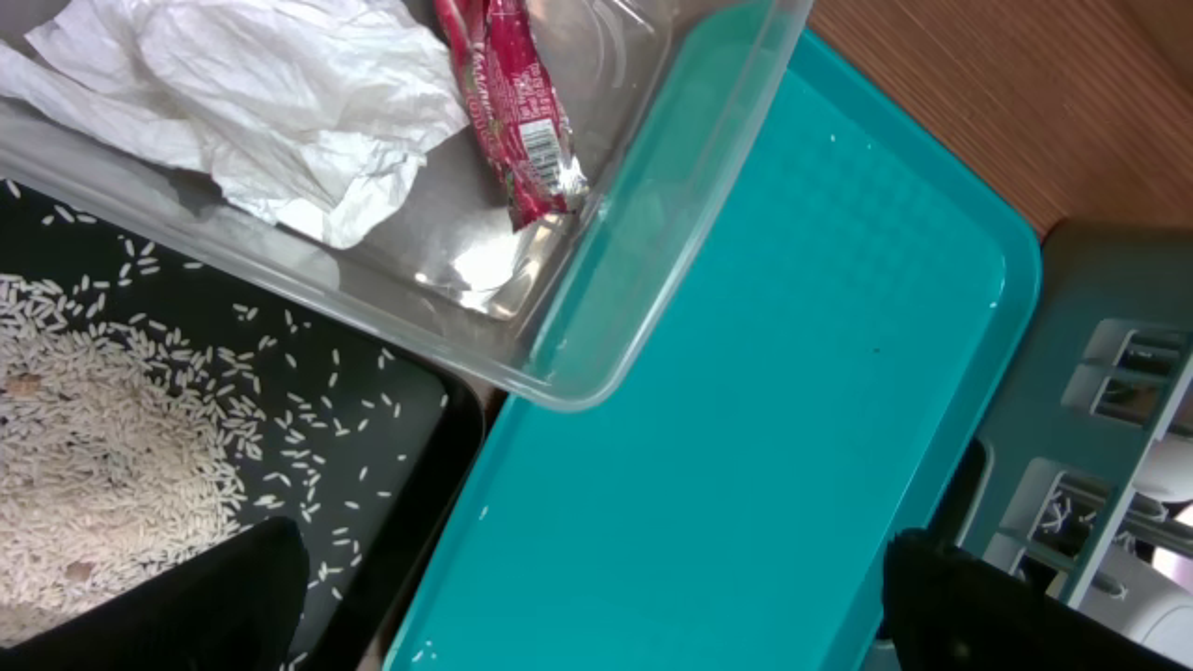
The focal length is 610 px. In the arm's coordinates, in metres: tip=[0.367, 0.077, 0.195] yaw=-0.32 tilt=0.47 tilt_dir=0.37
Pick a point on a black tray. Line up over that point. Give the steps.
Black tray: pixel (401, 429)
Where the gripper would land: (439, 343)
Gap right in the image ~ -0.019 m
Gap up in the image ~ -0.039 m
Image right, in the arm's axes = (cos(yaw), sin(yaw)) = (cos(-0.32), sin(-0.32)) = (0.949, -0.315)
Image up, in the arm's axes = (-sin(yaw), cos(yaw)) = (0.315, 0.949)
Move = gap right * image right + gap up * image up = -0.019 * (0.949, -0.315) + (-0.039) * (0.315, 0.949) = (-0.030, -0.031) m
Goal = tip + move = (0.367, 0.077) + (-0.030, -0.031) = (0.337, 0.046) m
Length of the move = sqrt((-0.030)**2 + (-0.031)**2) = 0.043 m
Lined up to begin with (within 0.02 m)? 0.043 >= 0.02, so no
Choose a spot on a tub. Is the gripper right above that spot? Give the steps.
Tub: pixel (616, 317)
Where the gripper would land: (439, 343)
Gap right in the image ~ 0.051 m
Gap up in the image ~ 0.021 m
Image right, in the arm's axes = (cos(yaw), sin(yaw)) = (cos(-0.32), sin(-0.32)) = (0.949, -0.315)
Image up, in the arm's axes = (-sin(yaw), cos(yaw)) = (0.315, 0.949)
Move = gap right * image right + gap up * image up = 0.051 * (0.949, -0.315) + 0.021 * (0.315, 0.949) = (0.055, 0.004) m
Goal = tip + move = (0.367, 0.077) + (0.055, 0.004) = (0.422, 0.081) m
Length of the move = sqrt(0.055**2 + 0.004**2) = 0.055 m
Lined up (within 0.02 m)? 0.055 >= 0.02, so no
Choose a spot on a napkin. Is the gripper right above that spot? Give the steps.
Napkin: pixel (243, 94)
Where the gripper would land: (439, 343)
Gap right in the image ~ -0.066 m
Gap up in the image ~ 0.093 m
Image right, in the arm's axes = (cos(yaw), sin(yaw)) = (cos(-0.32), sin(-0.32)) = (0.949, -0.315)
Image up, in the arm's axes = (-sin(yaw), cos(yaw)) = (0.315, 0.949)
Move = gap right * image right + gap up * image up = -0.066 * (0.949, -0.315) + 0.093 * (0.315, 0.949) = (-0.033, 0.109) m
Goal = tip + move = (0.367, 0.077) + (-0.033, 0.109) = (0.334, 0.186) m
Length of the move = sqrt((-0.033)**2 + 0.109**2) = 0.114 m
Lined up (within 0.02 m)? 0.114 >= 0.02, so no
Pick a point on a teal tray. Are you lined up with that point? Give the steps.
Teal tray: pixel (746, 410)
Where the gripper would land: (439, 343)
Gap right in the image ~ 0.170 m
Gap up in the image ~ -0.048 m
Image right, in the arm's axes = (cos(yaw), sin(yaw)) = (cos(-0.32), sin(-0.32)) = (0.949, -0.315)
Image up, in the arm's axes = (-sin(yaw), cos(yaw)) = (0.315, 0.949)
Move = gap right * image right + gap up * image up = 0.170 * (0.949, -0.315) + (-0.048) * (0.315, 0.949) = (0.146, -0.099) m
Goal = tip + move = (0.367, 0.077) + (0.146, -0.099) = (0.513, -0.022) m
Length of the move = sqrt(0.146**2 + (-0.099)**2) = 0.176 m
Lined up (within 0.02 m)? 0.176 >= 0.02, so no
